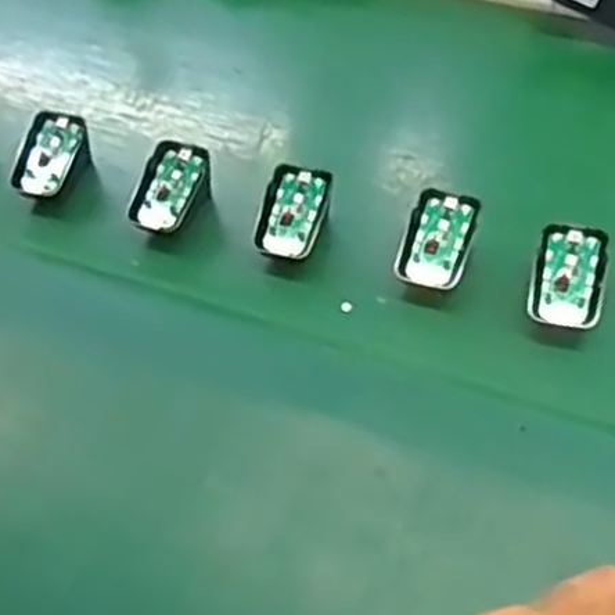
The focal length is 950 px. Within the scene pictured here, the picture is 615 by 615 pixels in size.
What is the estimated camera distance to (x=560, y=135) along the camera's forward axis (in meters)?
0.822

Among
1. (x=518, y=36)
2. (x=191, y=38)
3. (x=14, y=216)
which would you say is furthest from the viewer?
(x=191, y=38)

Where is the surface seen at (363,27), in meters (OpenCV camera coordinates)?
(0.053, -0.260, 0.909)

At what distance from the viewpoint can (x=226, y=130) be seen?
0.762 m

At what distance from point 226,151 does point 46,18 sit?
454 millimetres

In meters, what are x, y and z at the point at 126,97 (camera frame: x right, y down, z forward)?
(-0.148, -0.171, 0.797)

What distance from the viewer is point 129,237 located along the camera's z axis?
0.698m

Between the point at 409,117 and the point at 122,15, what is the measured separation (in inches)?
14.72

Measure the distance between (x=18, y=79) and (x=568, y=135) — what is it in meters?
0.476

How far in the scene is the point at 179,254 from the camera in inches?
27.34

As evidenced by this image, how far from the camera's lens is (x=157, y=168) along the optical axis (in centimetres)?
69.3

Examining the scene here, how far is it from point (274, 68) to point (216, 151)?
0.233 meters

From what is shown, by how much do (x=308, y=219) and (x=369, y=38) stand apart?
1.043ft

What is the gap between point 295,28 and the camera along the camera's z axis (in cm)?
93.6

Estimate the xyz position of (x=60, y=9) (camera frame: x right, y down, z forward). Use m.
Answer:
(-0.273, -0.328, 1.082)

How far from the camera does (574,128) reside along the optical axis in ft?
2.684

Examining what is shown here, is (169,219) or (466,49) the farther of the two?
(466,49)

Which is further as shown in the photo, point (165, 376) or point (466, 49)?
point (466, 49)

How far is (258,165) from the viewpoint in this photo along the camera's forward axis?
738 millimetres

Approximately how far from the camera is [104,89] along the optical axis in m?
0.808

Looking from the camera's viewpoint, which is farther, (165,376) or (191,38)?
(191,38)

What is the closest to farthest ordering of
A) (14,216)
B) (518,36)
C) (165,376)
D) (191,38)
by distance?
(165,376) → (14,216) → (518,36) → (191,38)

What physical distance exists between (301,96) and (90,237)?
1.006 ft
